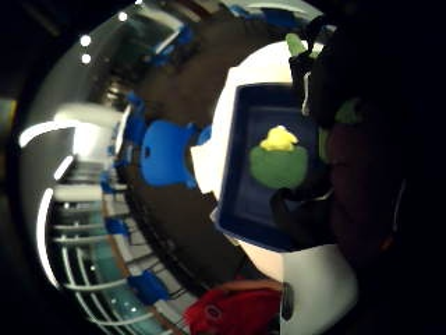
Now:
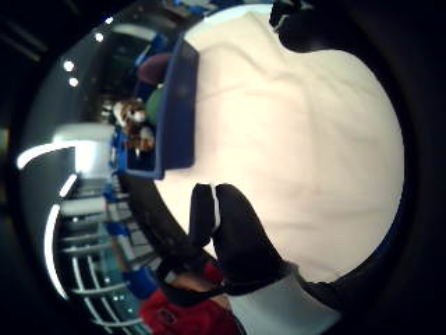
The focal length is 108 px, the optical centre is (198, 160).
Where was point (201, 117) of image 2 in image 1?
hidden
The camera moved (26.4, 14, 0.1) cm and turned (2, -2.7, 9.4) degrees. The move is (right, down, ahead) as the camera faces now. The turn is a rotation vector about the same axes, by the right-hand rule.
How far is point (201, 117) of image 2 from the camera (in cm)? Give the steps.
Match in image 1: hidden, so can't triangulate
Estimated depth ≈ 22.8 cm
